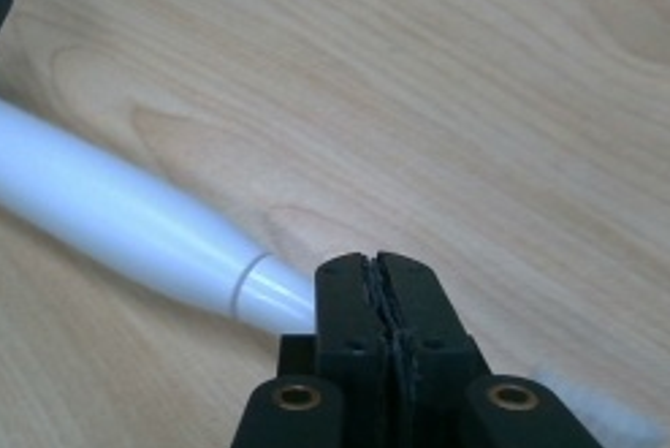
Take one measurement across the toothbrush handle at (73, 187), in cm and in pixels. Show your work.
True size ~ 2.4 cm
Edges: (48, 233), (95, 147)
Apparent size = sqrt((95 - 48)**2 + (233 - 147)**2) = 98 px
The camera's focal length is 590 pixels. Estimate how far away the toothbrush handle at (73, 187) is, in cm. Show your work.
Distance from the camera = focal length * true size / apparent size = 590 * 2.4 / 98 = 14.4 cm
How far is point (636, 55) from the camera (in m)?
0.15
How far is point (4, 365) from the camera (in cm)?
14.5
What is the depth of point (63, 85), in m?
0.18
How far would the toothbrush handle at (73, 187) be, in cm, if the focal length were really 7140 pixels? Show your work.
Distance from the camera = focal length * true size / apparent size = 7140 * 2.4 / 98 = 174.9 cm
